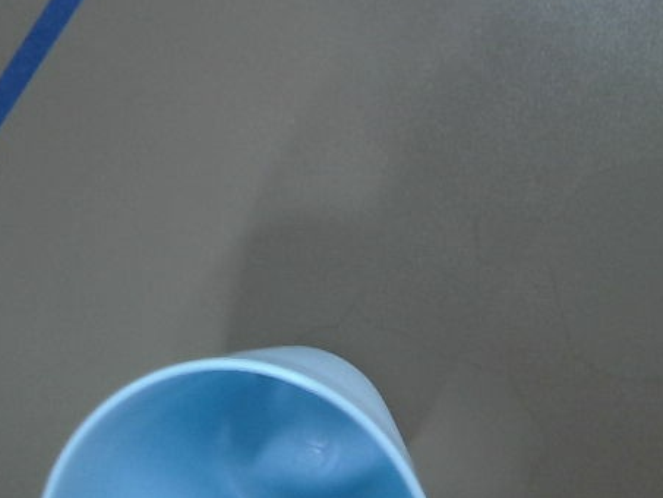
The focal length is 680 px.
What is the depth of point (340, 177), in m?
0.210
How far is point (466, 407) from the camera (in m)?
0.200
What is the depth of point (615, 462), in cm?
19.3
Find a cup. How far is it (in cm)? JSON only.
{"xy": [256, 456], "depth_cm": 19.8}
